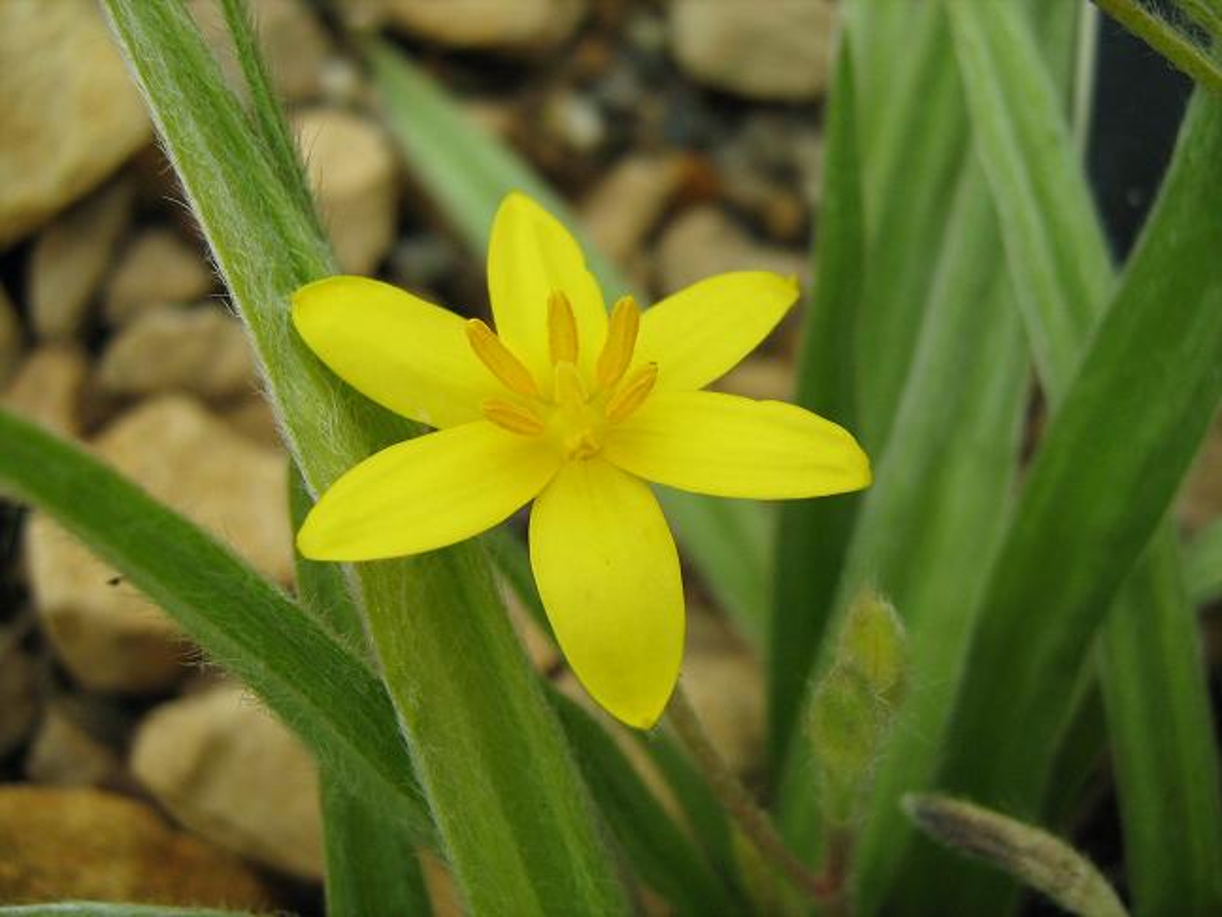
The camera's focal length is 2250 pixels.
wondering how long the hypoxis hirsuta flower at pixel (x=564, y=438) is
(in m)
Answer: 0.022 metres
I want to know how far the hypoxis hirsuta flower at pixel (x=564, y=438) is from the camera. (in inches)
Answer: 3.3 inches
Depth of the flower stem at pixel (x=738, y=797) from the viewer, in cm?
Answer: 9.5 centimetres
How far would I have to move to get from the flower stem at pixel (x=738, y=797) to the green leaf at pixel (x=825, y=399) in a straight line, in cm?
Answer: 3.0 centimetres
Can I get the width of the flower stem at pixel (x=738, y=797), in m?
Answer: 0.001 metres
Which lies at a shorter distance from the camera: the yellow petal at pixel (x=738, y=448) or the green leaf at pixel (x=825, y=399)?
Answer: The yellow petal
